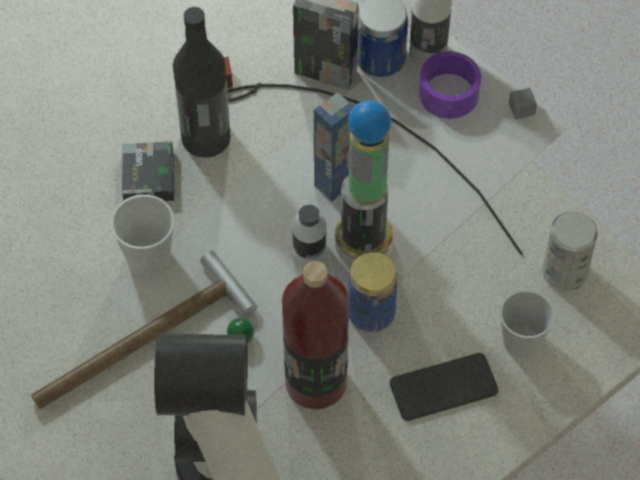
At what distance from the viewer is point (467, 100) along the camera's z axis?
279.5 centimetres

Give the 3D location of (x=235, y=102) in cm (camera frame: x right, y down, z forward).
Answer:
(-13.0, -21.2, 284.3)

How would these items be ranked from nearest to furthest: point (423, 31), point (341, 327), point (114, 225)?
point (341, 327), point (114, 225), point (423, 31)

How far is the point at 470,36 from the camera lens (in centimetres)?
380.0

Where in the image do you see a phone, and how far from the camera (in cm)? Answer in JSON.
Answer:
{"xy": [443, 386], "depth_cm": 258.3}

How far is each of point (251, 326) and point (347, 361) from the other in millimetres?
161

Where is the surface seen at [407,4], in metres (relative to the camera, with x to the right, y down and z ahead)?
(0.182, -0.491, 3.843)

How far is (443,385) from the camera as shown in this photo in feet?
8.478

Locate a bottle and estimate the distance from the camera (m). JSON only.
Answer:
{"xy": [309, 234], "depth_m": 2.630}

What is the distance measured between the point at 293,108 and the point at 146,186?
0.888ft

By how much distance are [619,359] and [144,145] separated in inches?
30.36

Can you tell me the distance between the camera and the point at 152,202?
2.641 metres

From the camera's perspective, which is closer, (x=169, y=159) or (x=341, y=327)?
(x=341, y=327)

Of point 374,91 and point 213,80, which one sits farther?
point 374,91

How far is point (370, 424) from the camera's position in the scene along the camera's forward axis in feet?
8.407

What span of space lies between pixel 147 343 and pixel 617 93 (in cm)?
146.3

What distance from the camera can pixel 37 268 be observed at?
2692 millimetres

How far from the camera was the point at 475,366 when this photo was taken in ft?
8.528

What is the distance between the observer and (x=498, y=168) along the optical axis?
2779 mm
